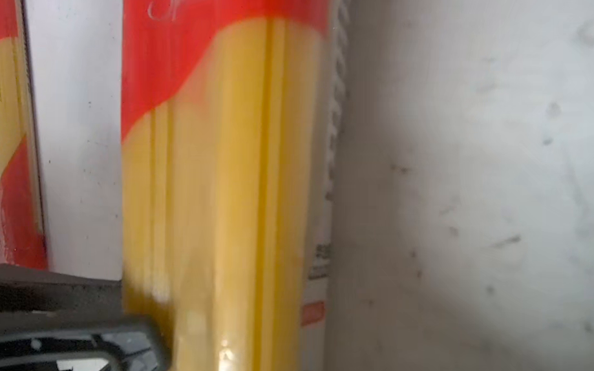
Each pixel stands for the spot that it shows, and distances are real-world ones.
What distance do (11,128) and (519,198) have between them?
32.3 cm

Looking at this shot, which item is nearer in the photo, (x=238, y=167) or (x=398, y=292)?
(x=238, y=167)

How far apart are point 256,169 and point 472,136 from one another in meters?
0.040

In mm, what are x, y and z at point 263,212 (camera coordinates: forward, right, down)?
(73, -6, 4)

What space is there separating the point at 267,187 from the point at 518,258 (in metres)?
0.044

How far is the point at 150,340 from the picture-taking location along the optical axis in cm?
10.6

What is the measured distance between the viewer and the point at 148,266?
11.3 centimetres

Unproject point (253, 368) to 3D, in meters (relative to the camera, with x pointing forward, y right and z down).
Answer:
(0.071, -0.008, 0.029)

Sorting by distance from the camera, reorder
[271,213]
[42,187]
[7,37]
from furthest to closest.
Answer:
[7,37] > [42,187] > [271,213]

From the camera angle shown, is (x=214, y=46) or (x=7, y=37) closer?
(x=214, y=46)

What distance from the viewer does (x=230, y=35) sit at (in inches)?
2.96

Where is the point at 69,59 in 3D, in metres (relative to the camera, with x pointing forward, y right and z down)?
(0.248, -0.135, -0.069)

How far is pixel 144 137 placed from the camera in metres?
0.115

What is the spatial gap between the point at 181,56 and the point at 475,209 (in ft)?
0.231

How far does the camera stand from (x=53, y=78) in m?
0.272

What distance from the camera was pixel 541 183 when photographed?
3.00 inches

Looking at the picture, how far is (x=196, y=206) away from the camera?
97 millimetres

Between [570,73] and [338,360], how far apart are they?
7.2cm

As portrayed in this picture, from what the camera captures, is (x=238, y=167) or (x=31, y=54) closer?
(x=238, y=167)

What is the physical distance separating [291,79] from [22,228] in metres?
0.272

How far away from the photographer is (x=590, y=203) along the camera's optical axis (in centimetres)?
7.2

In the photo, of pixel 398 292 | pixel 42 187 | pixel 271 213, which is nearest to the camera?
pixel 271 213

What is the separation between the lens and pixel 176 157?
0.105 m
